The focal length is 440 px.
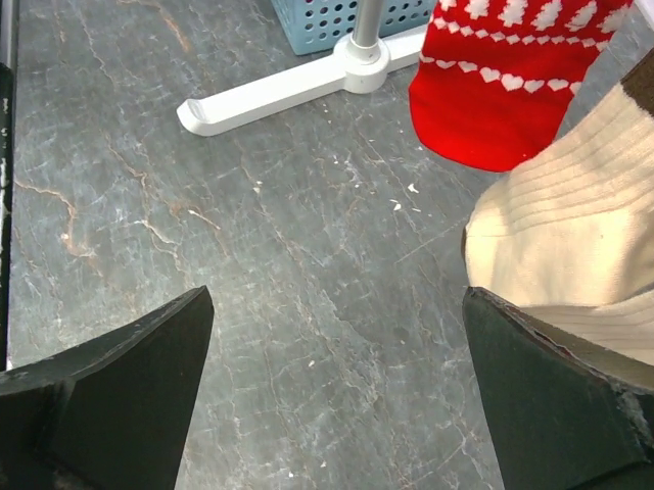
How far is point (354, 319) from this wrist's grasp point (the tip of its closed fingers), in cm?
21.7

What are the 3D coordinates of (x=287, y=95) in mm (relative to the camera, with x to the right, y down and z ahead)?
(-37, -143, 424)

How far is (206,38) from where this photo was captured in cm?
47.3

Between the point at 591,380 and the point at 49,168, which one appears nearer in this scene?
the point at 591,380

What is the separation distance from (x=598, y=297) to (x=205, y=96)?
0.389m

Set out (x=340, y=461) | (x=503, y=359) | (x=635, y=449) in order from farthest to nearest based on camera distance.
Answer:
1. (x=340, y=461)
2. (x=503, y=359)
3. (x=635, y=449)

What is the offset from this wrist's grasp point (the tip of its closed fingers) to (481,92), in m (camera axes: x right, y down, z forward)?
(0.076, -0.096, 0.075)

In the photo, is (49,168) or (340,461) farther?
(49,168)

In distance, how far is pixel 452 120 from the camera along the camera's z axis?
243 millimetres

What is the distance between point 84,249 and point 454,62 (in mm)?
325

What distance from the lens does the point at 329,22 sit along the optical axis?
43.5cm

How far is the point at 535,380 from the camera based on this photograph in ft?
0.304

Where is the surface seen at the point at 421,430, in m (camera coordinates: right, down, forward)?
(0.072, 0.140, 0.330)

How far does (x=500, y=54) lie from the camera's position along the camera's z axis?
0.679 ft

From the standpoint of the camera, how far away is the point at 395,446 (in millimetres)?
325

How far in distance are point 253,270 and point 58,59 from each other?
0.307 metres

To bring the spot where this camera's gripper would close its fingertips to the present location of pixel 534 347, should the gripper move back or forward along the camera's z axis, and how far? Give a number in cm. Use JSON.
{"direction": "back", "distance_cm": 5.6}

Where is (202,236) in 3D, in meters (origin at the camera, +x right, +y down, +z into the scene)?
(-0.107, -0.007, 0.385)

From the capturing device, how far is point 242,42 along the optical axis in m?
0.473

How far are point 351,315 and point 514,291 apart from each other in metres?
0.160

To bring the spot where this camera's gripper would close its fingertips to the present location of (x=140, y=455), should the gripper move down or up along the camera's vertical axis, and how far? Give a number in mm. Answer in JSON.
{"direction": "down", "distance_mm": 29}

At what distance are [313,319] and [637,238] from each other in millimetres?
238

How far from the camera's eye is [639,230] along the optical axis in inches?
7.03

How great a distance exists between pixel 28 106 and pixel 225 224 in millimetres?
232

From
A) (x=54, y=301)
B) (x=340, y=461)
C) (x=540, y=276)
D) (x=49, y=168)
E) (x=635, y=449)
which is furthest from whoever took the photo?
(x=49, y=168)

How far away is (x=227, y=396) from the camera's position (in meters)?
0.335

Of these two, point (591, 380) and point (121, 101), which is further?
point (121, 101)
